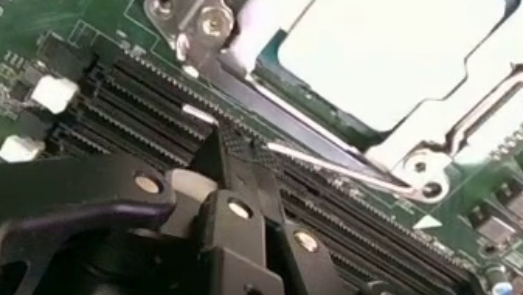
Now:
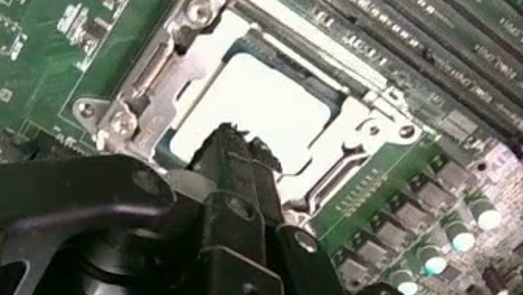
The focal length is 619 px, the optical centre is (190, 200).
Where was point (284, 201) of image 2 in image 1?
[418, 140]
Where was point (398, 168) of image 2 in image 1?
out of view
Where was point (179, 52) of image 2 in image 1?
out of view
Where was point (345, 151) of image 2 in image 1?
[513, 67]
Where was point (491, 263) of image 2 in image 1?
out of view
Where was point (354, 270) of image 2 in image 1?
[498, 232]
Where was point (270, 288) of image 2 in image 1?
on the gripper
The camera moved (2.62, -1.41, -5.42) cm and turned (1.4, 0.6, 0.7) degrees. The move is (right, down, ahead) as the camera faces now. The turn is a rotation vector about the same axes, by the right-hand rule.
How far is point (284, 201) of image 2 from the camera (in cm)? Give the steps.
Match in image 1: (418, 140)
Lens distortion: small
With the camera's turn undone = (418, 140) rotated by (-1.4, -0.6, -0.7) degrees = (410, 153)
Disparity in x = 410 - 284 = 126 px
Pixels from centre = 410 - 190 = 220 px
Depth = (focal length × move right - pixels from centre × move ahead) / disparity = (619 × 2.62 - 220 × (-5.42)) / 126 = (1621.78 - (-1192.4)) / 126 = 2814.18 / 126 = 22.3 cm
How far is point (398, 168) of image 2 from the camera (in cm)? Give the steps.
Match in image 1: out of view, so can't triangulate
Estimated depth ≈ 21.7 cm
